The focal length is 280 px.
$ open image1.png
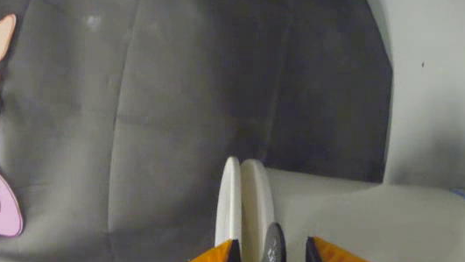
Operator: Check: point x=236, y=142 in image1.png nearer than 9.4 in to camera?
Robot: No.
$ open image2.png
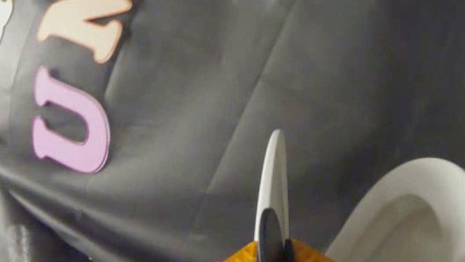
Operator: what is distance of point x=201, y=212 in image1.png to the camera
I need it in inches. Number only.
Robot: 22.2
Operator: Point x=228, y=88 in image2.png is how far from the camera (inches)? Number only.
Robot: 22.1
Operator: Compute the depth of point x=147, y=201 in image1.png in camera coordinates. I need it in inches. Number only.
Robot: 21.4
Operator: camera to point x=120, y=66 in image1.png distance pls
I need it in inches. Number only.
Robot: 20.8
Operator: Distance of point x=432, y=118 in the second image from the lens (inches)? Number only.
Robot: 18.3
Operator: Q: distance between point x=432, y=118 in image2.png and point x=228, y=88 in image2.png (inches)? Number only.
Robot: 16.8
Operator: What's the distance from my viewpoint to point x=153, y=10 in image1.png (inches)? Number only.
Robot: 20.5
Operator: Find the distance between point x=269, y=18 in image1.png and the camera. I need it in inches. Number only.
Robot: 21.3
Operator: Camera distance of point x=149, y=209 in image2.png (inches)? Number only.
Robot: 26.6
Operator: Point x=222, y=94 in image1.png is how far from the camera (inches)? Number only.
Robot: 21.4
